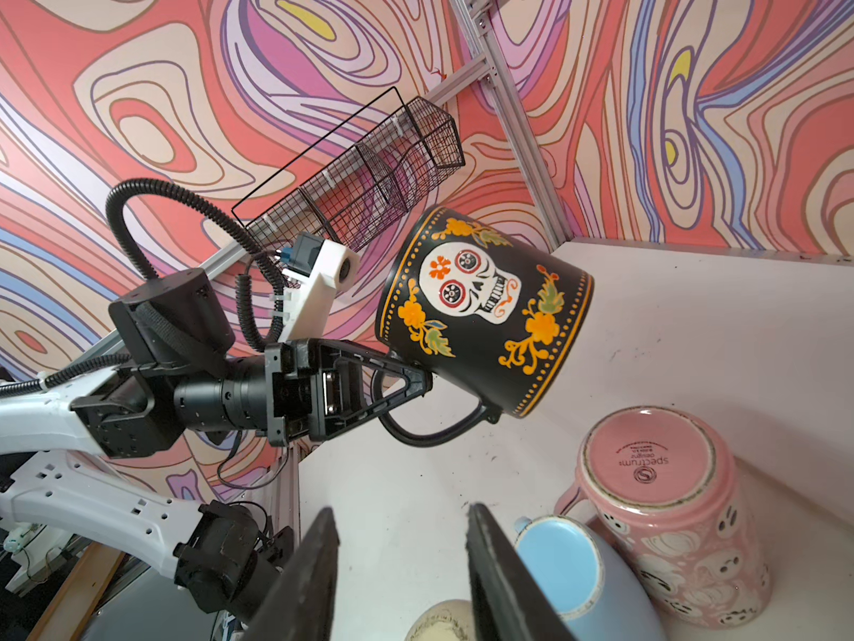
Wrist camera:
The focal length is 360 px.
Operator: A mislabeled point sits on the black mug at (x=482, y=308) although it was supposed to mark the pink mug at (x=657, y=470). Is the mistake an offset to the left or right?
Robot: left
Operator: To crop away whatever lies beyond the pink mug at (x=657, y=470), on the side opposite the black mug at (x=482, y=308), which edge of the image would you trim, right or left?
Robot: right
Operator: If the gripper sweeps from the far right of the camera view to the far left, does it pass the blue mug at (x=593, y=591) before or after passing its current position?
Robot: before
